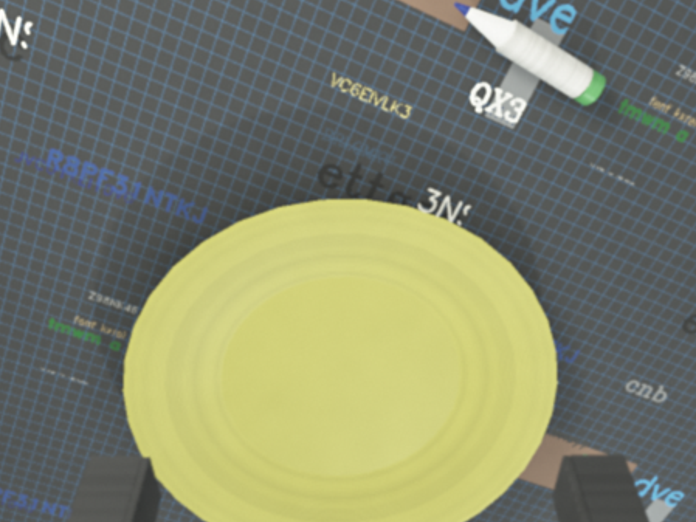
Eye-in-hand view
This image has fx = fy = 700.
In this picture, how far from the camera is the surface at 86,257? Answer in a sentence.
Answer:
From where the picture was taken, the surface at 86,257 is about 396 millimetres away.
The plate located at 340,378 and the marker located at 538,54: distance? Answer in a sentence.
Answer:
The vector from the plate located at 340,378 to the marker located at 538,54 has a length of 217 millimetres.
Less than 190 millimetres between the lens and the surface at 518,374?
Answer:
No.
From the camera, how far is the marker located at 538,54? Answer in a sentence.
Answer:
As far as I can tell, the marker located at 538,54 is 345 millimetres from the camera.
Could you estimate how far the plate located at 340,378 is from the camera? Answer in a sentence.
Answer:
The z-distance from the camera to the plate located at 340,378 is 434 millimetres.
